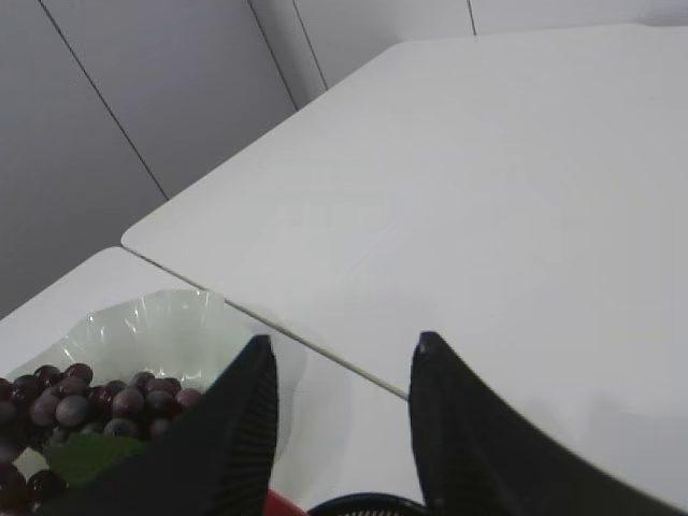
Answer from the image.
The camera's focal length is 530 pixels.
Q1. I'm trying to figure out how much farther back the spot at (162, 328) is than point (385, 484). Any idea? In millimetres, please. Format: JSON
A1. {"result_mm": 129}

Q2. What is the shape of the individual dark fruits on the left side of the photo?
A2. The individual fruits are round, roughly like small spheres.

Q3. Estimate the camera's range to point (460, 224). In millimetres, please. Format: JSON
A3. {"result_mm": 464}

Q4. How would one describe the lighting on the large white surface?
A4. The lighting on the white surface is soft and fairly even, without strong shadows.

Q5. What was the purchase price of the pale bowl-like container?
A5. The photo cannot show this.

